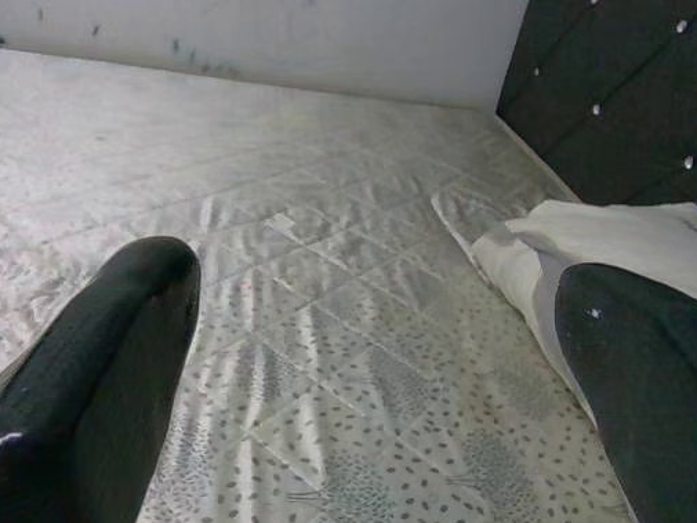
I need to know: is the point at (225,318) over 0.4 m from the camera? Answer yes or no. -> yes
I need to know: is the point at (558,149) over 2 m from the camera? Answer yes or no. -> no
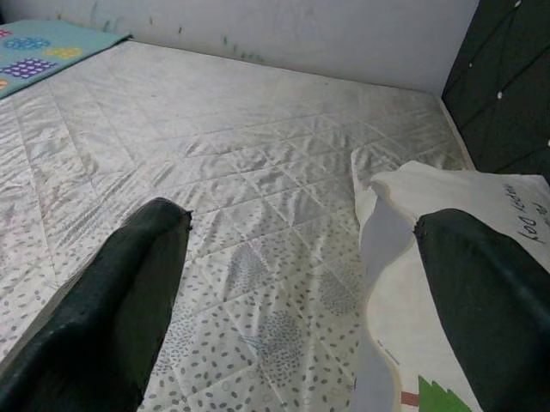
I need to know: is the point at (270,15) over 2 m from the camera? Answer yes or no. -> no
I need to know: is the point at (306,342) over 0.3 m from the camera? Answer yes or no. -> yes
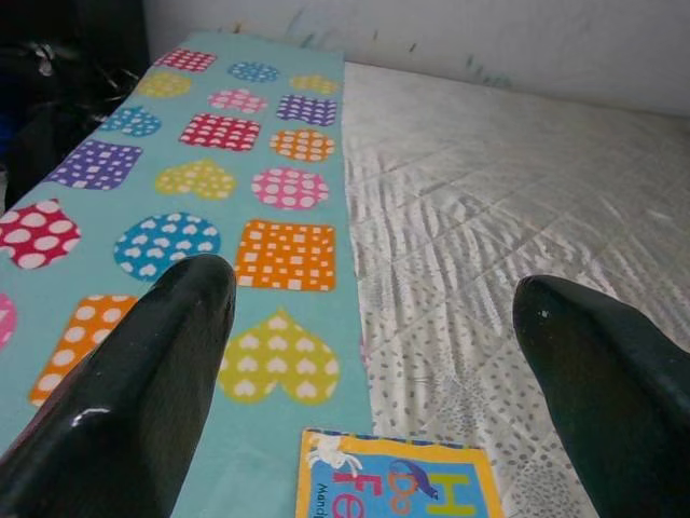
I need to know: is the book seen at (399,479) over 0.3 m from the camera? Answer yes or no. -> yes
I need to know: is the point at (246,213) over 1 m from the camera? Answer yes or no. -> no
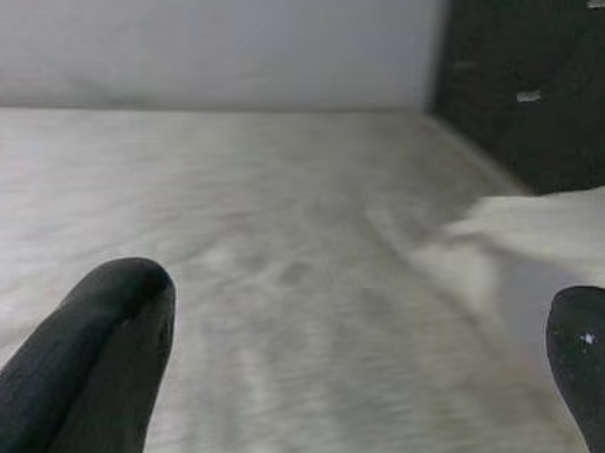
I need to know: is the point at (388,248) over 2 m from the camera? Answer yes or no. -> no
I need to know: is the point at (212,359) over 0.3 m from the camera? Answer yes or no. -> yes
